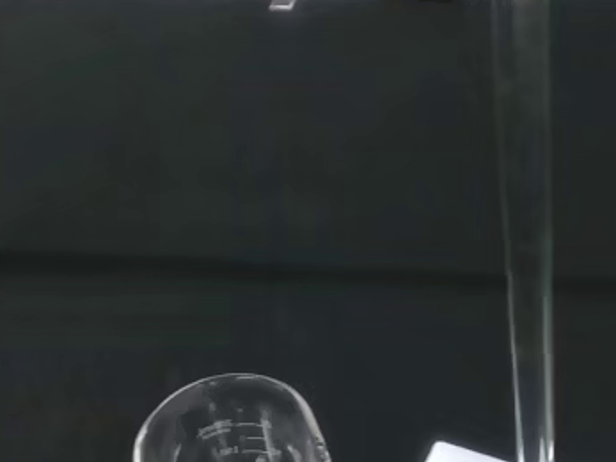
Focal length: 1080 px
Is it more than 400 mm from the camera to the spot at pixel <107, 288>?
yes
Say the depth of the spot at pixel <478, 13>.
807 mm
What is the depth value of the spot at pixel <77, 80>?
787 mm
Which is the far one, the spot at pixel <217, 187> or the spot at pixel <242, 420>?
the spot at pixel <217, 187>
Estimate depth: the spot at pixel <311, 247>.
623 mm
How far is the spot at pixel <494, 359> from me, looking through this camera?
546 mm
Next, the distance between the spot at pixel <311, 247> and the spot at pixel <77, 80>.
263 mm
